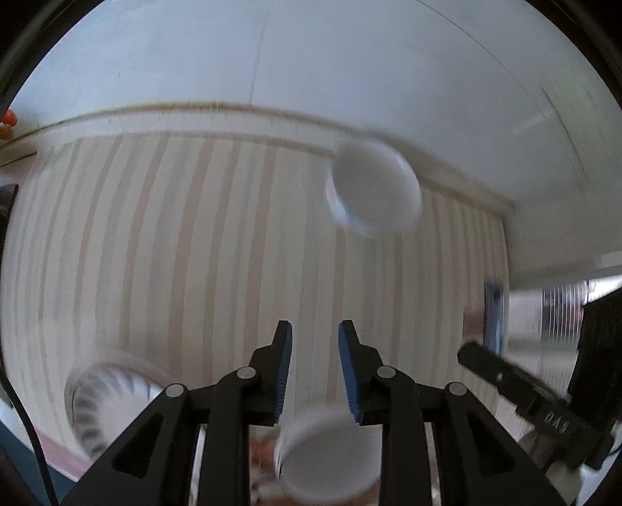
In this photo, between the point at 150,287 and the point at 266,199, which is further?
the point at 266,199

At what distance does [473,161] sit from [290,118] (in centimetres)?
28.9

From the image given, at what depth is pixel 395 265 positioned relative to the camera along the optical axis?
1.062ft

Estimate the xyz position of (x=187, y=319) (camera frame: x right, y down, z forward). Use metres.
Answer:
(-0.140, 0.063, 0.237)

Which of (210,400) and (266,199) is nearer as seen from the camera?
(210,400)

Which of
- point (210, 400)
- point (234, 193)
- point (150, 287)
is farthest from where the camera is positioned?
point (234, 193)

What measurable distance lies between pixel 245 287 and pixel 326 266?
0.10m

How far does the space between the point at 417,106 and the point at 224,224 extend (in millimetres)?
269

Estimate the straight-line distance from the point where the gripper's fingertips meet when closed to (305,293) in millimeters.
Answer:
151

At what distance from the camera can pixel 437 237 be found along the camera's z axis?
35.7cm

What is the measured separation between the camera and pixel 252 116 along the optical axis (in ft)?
0.83

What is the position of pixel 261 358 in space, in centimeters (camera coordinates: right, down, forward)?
(-1.9, 3.5, 8.3)

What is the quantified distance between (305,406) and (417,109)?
0.39 meters

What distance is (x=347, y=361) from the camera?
8.6 cm

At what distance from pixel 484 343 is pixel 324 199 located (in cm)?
41.5

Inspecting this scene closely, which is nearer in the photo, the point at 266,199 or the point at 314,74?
the point at 314,74

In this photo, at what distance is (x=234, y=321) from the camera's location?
0.830ft

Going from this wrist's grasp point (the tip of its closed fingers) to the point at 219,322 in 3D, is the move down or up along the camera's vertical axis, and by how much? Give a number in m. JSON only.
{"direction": "down", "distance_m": 0.031}

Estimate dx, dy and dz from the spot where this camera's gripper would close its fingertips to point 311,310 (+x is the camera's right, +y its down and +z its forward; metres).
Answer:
(-0.002, 0.021, 0.150)

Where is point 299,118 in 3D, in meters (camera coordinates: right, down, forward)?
(-0.017, -0.185, 0.265)

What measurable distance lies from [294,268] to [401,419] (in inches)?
9.30

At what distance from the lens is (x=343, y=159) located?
0.28m

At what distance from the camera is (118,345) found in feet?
0.67

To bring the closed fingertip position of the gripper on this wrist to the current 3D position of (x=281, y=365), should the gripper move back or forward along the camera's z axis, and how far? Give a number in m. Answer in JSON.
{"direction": "back", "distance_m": 0.049}

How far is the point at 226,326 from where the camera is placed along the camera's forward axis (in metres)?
0.25

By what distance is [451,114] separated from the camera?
0.21 m

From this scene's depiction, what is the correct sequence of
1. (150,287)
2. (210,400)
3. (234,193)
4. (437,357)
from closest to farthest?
(210,400) < (150,287) < (234,193) < (437,357)
